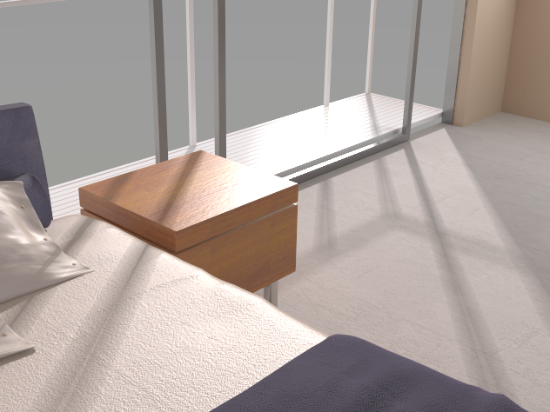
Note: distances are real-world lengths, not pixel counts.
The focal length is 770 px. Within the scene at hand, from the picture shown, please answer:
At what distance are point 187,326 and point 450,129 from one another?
3924 millimetres

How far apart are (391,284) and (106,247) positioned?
1461 millimetres

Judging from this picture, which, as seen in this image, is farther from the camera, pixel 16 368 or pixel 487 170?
pixel 487 170

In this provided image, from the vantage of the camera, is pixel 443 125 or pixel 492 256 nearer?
pixel 492 256

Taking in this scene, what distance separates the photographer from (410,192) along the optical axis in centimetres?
444

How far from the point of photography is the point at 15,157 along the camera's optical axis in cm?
258

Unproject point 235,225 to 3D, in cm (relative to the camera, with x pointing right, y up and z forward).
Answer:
(-14, -7, 279)

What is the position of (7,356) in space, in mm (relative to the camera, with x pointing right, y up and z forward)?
(-655, -370, 1887)

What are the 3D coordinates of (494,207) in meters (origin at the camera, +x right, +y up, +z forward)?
(1.21, -0.01, 4.26)

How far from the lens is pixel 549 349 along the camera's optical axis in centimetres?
298

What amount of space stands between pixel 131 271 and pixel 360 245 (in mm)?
1713

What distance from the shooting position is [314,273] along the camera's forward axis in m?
3.51

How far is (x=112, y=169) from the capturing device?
14.6 ft

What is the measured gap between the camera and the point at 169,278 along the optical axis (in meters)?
2.26

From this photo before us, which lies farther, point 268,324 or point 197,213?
point 197,213

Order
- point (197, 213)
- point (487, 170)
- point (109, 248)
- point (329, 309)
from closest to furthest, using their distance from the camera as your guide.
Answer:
point (109, 248)
point (197, 213)
point (329, 309)
point (487, 170)

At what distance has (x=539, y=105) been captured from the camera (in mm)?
5789

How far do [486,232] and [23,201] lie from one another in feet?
7.97

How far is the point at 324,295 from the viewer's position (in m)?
3.33

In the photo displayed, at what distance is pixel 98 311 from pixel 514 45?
4.59 metres

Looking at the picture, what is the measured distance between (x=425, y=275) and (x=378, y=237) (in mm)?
430

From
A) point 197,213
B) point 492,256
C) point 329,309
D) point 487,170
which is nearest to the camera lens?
point 197,213

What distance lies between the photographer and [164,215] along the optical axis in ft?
8.82
